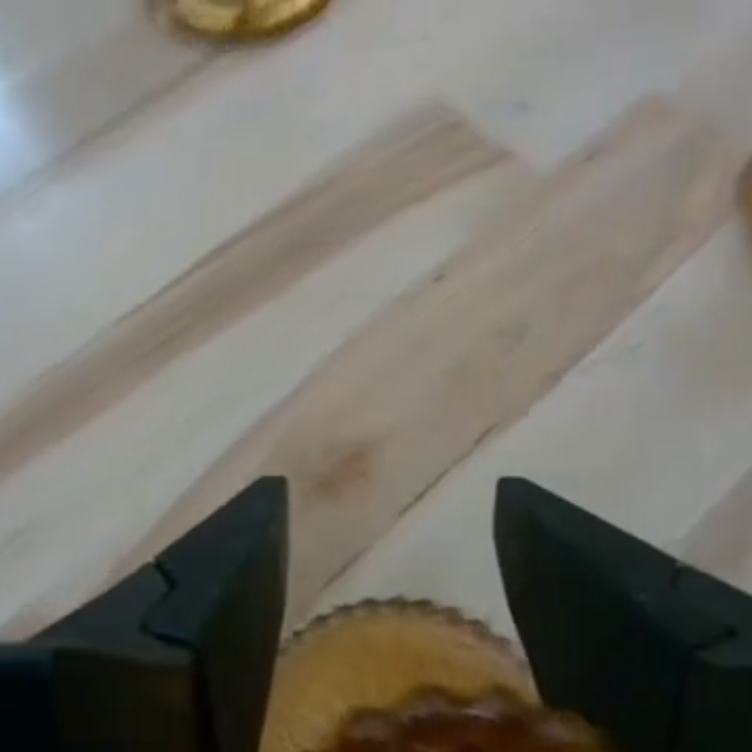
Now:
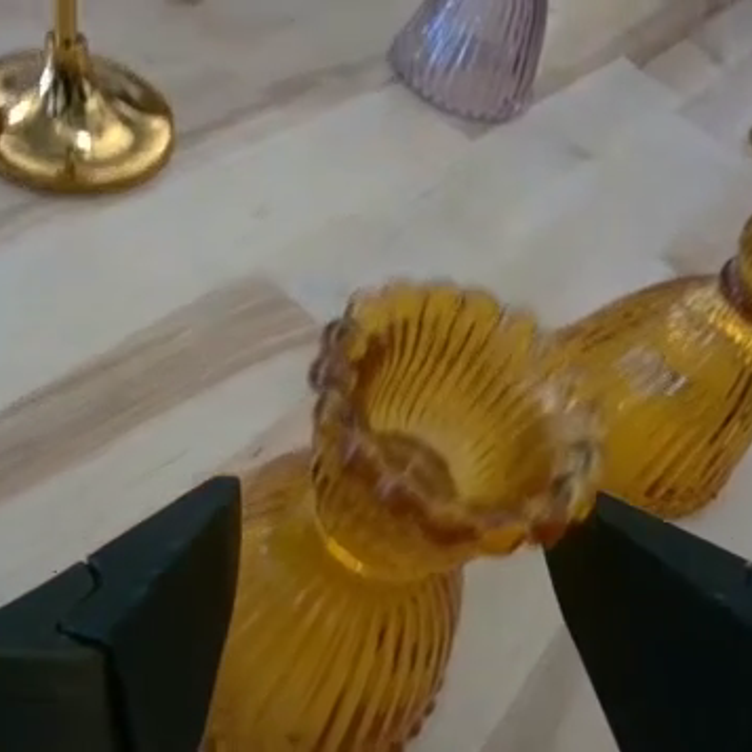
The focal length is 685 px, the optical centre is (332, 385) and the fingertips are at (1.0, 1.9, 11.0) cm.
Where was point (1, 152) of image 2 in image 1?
[178, 12]
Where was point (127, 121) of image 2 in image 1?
out of view
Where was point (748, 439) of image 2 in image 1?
out of view
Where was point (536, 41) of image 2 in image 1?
out of view
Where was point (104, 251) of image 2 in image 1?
[278, 96]
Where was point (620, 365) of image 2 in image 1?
out of view
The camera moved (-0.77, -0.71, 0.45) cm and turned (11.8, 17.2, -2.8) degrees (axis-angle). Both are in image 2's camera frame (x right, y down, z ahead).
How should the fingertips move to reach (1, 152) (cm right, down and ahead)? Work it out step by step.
Same point in image 1: (178, 12)
Lens distortion: small, but there's too little parallax to triangulate reliably
Depth by eye ≈ 20.2 cm
Right of the camera ≈ -9.9 cm
Down from the camera ≈ -7.0 cm
Offset = (right, down, depth) − fingertips = (-9.9, -7.0, 20.2) − (1.0, 1.9, 11.0) = (-10.9, -8.9, 9.2) cm
Between the fingers? no
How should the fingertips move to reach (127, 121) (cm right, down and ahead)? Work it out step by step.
Same point in image 1: out of view, so can't triangulate
Depth by eye ≈ 22.3 cm
Right of the camera = (x − centre x) × depth / focal length = (127 − 332) × 22.3 / 685 = -6.7 cm
Down from the camera = (y − centre y) × depth / focal length = (121 − 385) × 22.3 / 685 = -8.6 cm
Offset = (right, down, depth) − fingertips = (-6.7, -8.6, 22.3) − (1.0, 1.9, 11.0) = (-7.7, -10.5, 11.3) cm
Between the fingers? no
